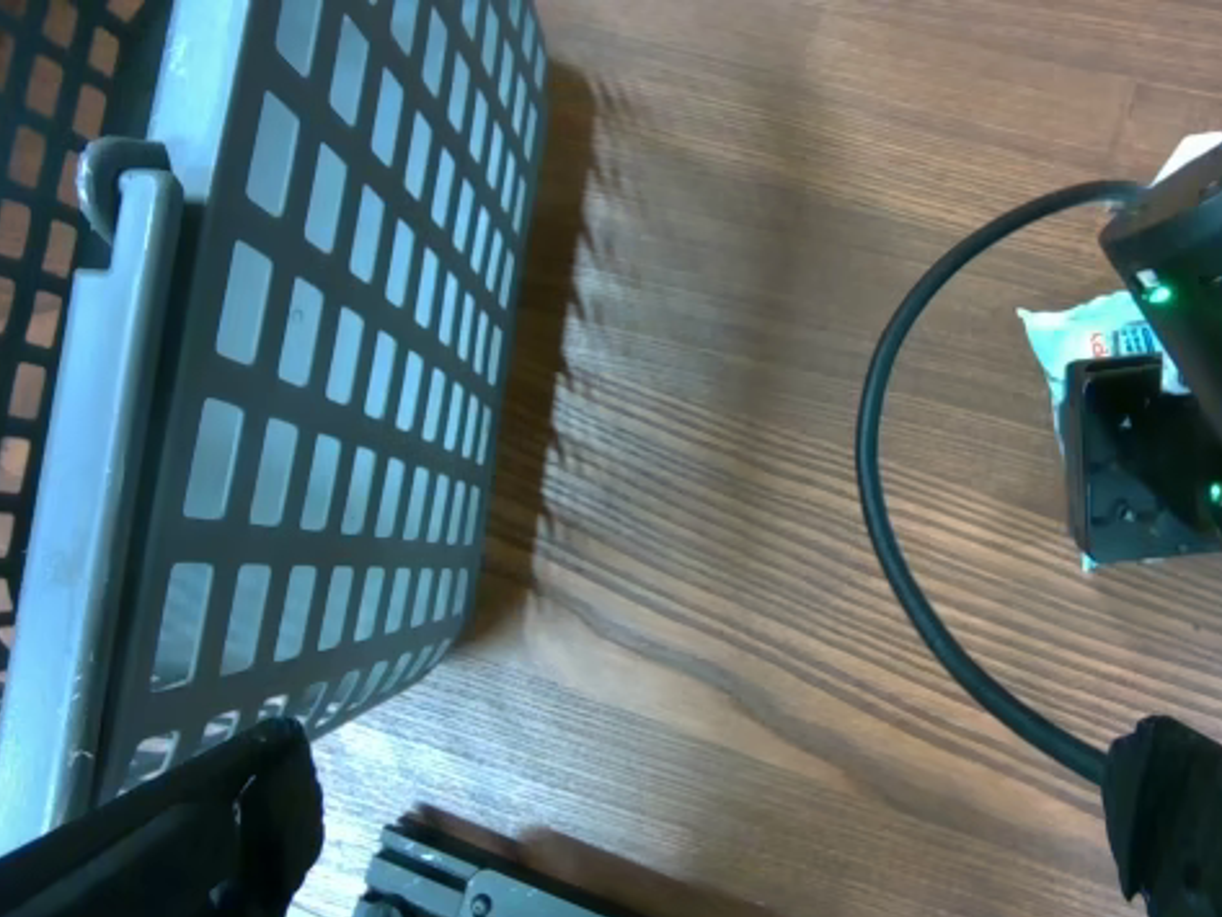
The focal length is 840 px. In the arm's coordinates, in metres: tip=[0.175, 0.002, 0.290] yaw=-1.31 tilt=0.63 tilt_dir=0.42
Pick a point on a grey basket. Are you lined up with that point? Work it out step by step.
Grey basket: at (249, 590)
Going straight down, the gripper lands at: (791, 643)
Error right in the picture ≈ -0.127 m
Error up in the picture ≈ 0.019 m
Picture right, in the arm's axes = (cos(yaw), sin(yaw)) = (cos(-1.31), sin(-1.31)) = (0.258, -0.966)
Picture up, in the arm's axes = (-sin(yaw), cos(yaw)) = (0.966, 0.258)
Move = error right × picture right + error up × picture up = -0.127 × (0.258, -0.966) + 0.019 × (0.966, 0.258) = (-0.014, 0.128) m
New position = tip + move = (0.175, 0.002) + (-0.014, 0.128) = (0.161, 0.130) m
Distance to move = √((-0.014)² + 0.128²) = 0.129 m
Lined up (within 0.02 m)? 0.129 ≥ 0.02, so no
